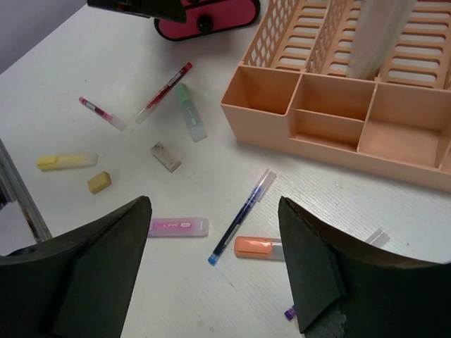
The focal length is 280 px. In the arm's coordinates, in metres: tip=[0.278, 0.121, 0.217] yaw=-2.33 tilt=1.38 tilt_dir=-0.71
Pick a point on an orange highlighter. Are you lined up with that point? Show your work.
Orange highlighter: at (261, 248)
Going straight down, the gripper lands at: (263, 265)
Gap right in the image: about 0.000 m
Gap up in the image: about 0.016 m
Image right, in the arm's axes = (cos(yaw), sin(yaw)) = (cos(-2.33), sin(-2.33)) = (-0.688, -0.725)
Image up, in the arm's axes = (-sin(yaw), cos(yaw)) = (0.725, -0.688)
Move = gap right * image right + gap up * image up = 0.000 * (-0.688, -0.725) + 0.016 * (0.725, -0.688) = (0.012, -0.011) m
Goal = tip + move = (0.278, 0.121) + (0.012, -0.011) = (0.290, 0.110) m
Distance to move = sqrt(0.012^2 + (-0.011)^2) = 0.016 m
Lined up (within 0.02 m)? 0.016 < 0.02, so yes
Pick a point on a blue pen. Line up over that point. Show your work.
Blue pen: at (268, 177)
Going straight down, the gripper lands at: (263, 265)
Gap right in the image: about 0.015 m
Gap up in the image: about 0.109 m
Image right, in the arm's axes = (cos(yaw), sin(yaw)) = (cos(-2.33), sin(-2.33)) = (-0.688, -0.725)
Image up, in the arm's axes = (-sin(yaw), cos(yaw)) = (0.725, -0.688)
Move = gap right * image right + gap up * image up = 0.015 * (-0.688, -0.725) + 0.109 * (0.725, -0.688) = (0.069, -0.086) m
Goal = tip + move = (0.278, 0.121) + (0.069, -0.086) = (0.347, 0.035) m
Distance to move = sqrt(0.069^2 + (-0.086)^2) = 0.110 m
Lined up already (within 0.02 m)? 0.110 >= 0.02, so no
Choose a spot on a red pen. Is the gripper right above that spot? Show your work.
Red pen: at (143, 114)
Going straight down, the gripper lands at: (263, 265)
Gap right in the image: about -0.193 m
Gap up in the image: about 0.258 m
Image right, in the arm's axes = (cos(yaw), sin(yaw)) = (cos(-2.33), sin(-2.33)) = (-0.688, -0.725)
Image up, in the arm's axes = (-sin(yaw), cos(yaw)) = (0.725, -0.688)
Move = gap right * image right + gap up * image up = -0.193 * (-0.688, -0.725) + 0.258 * (0.725, -0.688) = (0.320, -0.038) m
Goal = tip + move = (0.278, 0.121) + (0.320, -0.038) = (0.598, 0.083) m
Distance to move = sqrt(0.320^2 + (-0.038)^2) = 0.322 m
Lined up (within 0.02 m)? 0.322 >= 0.02, so no
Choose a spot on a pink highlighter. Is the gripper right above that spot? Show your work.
Pink highlighter: at (162, 227)
Going straight down, the gripper lands at: (263, 265)
Gap right in the image: about -0.130 m
Gap up in the image: about 0.051 m
Image right, in the arm's axes = (cos(yaw), sin(yaw)) = (cos(-2.33), sin(-2.33)) = (-0.688, -0.725)
Image up, in the arm's axes = (-sin(yaw), cos(yaw)) = (0.725, -0.688)
Move = gap right * image right + gap up * image up = -0.130 * (-0.688, -0.725) + 0.051 * (0.725, -0.688) = (0.126, 0.059) m
Goal = tip + move = (0.278, 0.121) + (0.126, 0.059) = (0.404, 0.180) m
Distance to move = sqrt(0.126^2 + 0.059^2) = 0.139 m
Lined up (within 0.02 m)? 0.139 >= 0.02, so no
